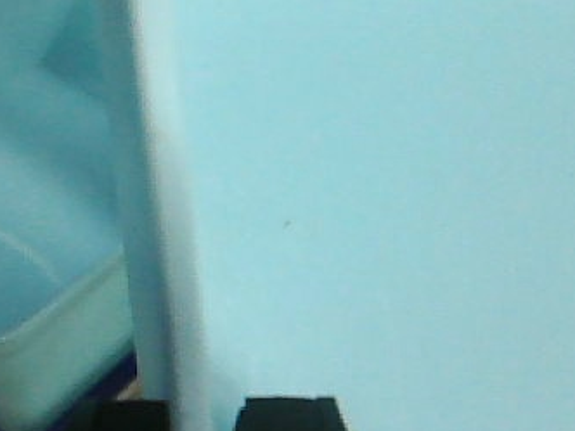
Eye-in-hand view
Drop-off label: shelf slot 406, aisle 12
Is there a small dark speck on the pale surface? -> Yes, there is
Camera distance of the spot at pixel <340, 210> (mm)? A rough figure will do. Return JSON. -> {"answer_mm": 200}
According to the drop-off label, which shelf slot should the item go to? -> The item should go to shelf slot 406.
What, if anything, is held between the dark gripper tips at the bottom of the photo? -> Possibly the pale edge between them
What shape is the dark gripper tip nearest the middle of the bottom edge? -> It looks like a blocky trapezoid, narrower at the top.
